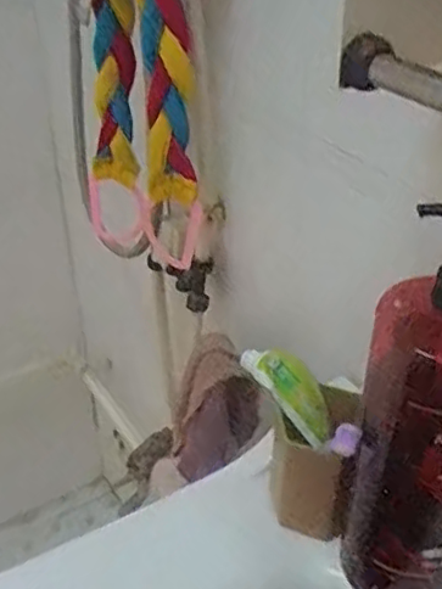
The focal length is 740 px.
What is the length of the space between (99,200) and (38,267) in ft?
1.649

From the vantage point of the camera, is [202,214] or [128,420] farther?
[128,420]

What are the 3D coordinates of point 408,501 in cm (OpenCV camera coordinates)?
(11.8, 13.1, 46.6)

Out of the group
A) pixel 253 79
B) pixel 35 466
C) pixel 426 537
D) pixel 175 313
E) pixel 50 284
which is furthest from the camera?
pixel 35 466

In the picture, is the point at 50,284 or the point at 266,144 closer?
the point at 266,144

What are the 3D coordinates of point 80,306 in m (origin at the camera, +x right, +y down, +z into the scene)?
(-0.268, 0.022, 1.412)

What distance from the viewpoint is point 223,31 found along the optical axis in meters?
0.684

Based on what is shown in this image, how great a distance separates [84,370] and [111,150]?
0.733 metres

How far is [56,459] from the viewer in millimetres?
1543

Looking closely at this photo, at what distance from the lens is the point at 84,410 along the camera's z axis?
152.3cm

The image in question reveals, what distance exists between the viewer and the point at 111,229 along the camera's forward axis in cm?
88.7

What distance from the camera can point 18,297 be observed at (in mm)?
1331

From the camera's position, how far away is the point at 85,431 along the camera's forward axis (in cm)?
155.6

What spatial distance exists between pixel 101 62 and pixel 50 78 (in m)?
0.429

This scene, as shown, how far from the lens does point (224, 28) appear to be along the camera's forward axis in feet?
2.244

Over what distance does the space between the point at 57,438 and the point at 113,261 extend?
1.317ft

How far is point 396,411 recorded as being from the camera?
17.79 inches

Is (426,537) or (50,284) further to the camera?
(50,284)

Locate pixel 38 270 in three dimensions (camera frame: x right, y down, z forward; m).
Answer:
(-0.328, -0.042, 1.324)

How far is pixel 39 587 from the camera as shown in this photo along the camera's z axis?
0.582 metres

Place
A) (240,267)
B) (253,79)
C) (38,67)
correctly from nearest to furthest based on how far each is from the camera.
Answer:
1. (253,79)
2. (240,267)
3. (38,67)

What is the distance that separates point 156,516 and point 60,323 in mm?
833

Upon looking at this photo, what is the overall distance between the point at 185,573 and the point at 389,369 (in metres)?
0.291
